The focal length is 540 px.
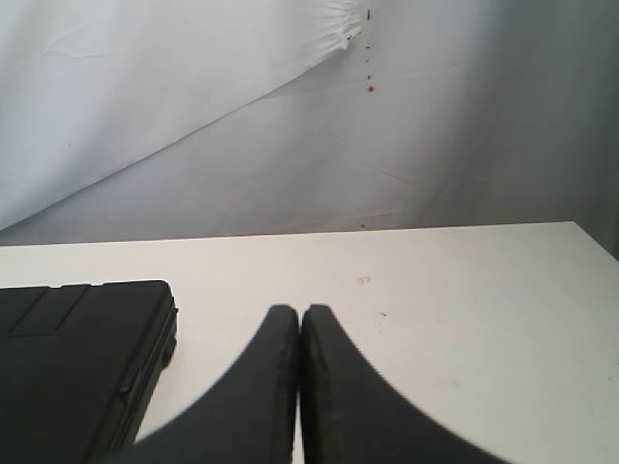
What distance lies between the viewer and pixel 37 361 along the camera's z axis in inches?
15.18

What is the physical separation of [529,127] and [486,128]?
0.07 metres

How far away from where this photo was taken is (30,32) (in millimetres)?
795

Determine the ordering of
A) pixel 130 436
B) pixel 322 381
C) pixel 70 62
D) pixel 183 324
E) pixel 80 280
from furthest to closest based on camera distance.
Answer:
pixel 70 62 > pixel 80 280 > pixel 183 324 > pixel 130 436 > pixel 322 381

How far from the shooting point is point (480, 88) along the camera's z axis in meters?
0.90

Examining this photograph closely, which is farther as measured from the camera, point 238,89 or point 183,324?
point 238,89

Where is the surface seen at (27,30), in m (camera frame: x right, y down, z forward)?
(-0.420, -0.301, 0.794)

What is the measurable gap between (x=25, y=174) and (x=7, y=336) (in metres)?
0.56

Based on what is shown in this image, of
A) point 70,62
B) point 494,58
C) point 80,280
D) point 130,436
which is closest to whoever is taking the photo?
point 130,436

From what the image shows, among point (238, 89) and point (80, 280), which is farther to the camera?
point (238, 89)

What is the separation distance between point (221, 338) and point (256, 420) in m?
0.44

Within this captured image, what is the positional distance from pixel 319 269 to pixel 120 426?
29.9 centimetres

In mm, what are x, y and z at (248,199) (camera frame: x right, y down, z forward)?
(-108, -58, 954)

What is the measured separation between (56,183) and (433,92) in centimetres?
65.0

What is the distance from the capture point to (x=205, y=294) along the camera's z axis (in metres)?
0.57

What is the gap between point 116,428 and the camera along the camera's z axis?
34.6cm

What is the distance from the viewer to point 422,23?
0.85 metres

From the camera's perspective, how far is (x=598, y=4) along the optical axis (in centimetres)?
84.1

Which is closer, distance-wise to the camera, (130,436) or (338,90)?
(130,436)

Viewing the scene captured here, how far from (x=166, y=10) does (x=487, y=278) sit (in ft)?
1.98

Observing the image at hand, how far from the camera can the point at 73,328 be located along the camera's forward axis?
420 mm

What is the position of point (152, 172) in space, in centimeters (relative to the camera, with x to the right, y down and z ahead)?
(-26.9, -10.2, 91.4)

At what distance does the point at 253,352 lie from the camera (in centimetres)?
9.2
